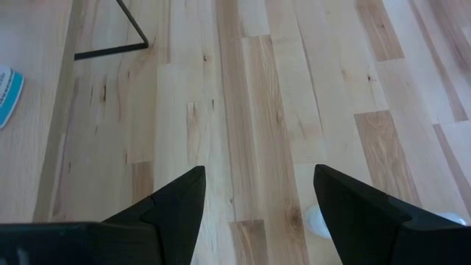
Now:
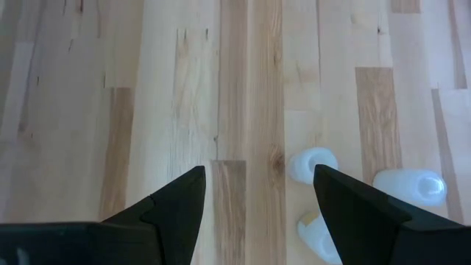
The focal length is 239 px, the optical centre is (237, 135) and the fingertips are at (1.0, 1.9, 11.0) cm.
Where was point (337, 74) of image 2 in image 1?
[338, 123]
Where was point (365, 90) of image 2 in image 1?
[367, 134]
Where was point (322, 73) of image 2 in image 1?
[324, 125]
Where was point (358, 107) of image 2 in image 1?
[363, 152]
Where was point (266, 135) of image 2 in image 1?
[278, 190]
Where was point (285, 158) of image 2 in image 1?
[301, 212]
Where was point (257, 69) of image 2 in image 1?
[262, 129]
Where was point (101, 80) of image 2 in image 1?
[123, 158]
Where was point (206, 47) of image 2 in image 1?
[213, 115]
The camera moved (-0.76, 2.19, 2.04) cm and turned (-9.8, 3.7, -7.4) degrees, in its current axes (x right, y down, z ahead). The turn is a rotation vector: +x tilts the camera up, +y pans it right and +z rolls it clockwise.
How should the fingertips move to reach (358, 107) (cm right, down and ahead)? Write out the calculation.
Match in image 1: (363, 152)
Lens distortion: small
Without the rotation = (363, 152) rotated by (9.8, -3.7, 7.4) degrees = (343, 126)
Disparity in y = 126 − 107 = 19 px
Pixels from centre = 126 − 135 = -9 px
Depth = (focal length × move down − pixels from centre × move ahead) / disparity = (239 × 2.19 − (-9) × 2.04) / 19 = (523.41 − (-18.36)) / 19 = 541.77 / 19 = 28.5 cm
Right of the camera = (x − centre x) × depth / focal length = (358 − 237) × 28.5 / 239 = 14.4 cm
Down from the camera = (y − centre y) × depth / focal length = (107 − 135) × 28.5 / 239 = -3.3 cm
Offset = (right, down, depth) − fingertips = (14.4, -3.3, 28.5) − (1.0, 1.9, 11.0) = (13.4, -5.2, 17.5) cm
Is that point where the fingertips would close? no
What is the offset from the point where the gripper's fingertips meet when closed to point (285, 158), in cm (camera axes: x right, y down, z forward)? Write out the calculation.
Match in image 1: (301, 212)
Lens distortion: small
Without the rotation = (301, 212) rotated by (9.8, -3.7, 7.4) degrees = (275, 174)
Disparity in y = 174 − 158 = 16 px
Pixels from centre = 174 − 135 = 39 px
Depth = (focal length × move down − pixels from centre × move ahead) / disparity = (239 × 2.19 − 39 × 2.04) / 16 = (523.41 − 79.56) / 16 = 443.85 / 16 = 27.7 cm
Right of the camera = (x − centre x) × depth / focal length = (285 − 237) × 27.7 / 239 = 5.6 cm
Down from the camera = (y − centre y) × depth / focal length = (158 − 135) × 27.7 / 239 = 2.7 cm
Offset = (right, down, depth) − fingertips = (5.6, 2.7, 27.7) − (1.0, 1.9, 11.0) = (4.6, 0.8, 16.7) cm
Is that point where the fingertips would close? no
